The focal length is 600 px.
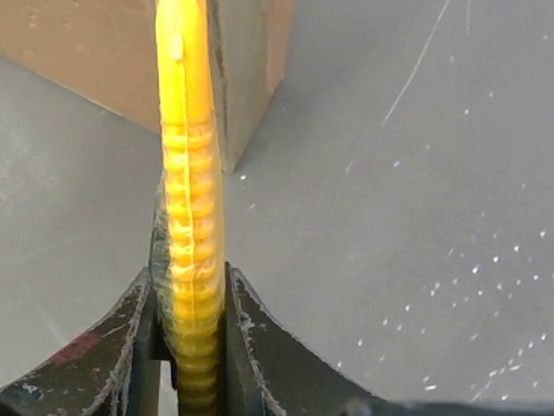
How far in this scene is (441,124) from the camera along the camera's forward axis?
31.9 cm

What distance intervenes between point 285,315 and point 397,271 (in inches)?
2.32

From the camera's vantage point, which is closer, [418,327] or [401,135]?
[418,327]

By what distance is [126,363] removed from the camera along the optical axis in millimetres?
91

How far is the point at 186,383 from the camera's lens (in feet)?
0.365

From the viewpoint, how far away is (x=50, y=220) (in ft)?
0.955

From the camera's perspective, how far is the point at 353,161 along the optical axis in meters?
0.311

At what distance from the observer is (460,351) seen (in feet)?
0.950

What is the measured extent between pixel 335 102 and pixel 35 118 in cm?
16.0

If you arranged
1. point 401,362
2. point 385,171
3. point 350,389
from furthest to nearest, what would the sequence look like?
1. point 385,171
2. point 401,362
3. point 350,389

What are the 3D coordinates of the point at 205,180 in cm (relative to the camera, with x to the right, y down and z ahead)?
(-1.3, -0.5, 10.2)

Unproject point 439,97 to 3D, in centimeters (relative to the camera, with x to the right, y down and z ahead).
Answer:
(8.5, -5.8, 32.3)

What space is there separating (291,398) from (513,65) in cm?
29.6

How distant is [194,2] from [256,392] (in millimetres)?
60

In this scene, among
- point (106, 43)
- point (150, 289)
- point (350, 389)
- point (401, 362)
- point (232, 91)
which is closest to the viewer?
point (350, 389)

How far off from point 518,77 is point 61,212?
0.251 meters

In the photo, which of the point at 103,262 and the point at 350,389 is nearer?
the point at 350,389

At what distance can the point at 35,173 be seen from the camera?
297 millimetres

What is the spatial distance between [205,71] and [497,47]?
0.911 ft

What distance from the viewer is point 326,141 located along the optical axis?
312 millimetres

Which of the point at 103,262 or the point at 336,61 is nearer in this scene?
the point at 103,262

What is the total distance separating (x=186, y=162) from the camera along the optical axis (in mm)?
100

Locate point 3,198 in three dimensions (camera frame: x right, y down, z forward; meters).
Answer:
(-0.141, -0.005, 0.292)
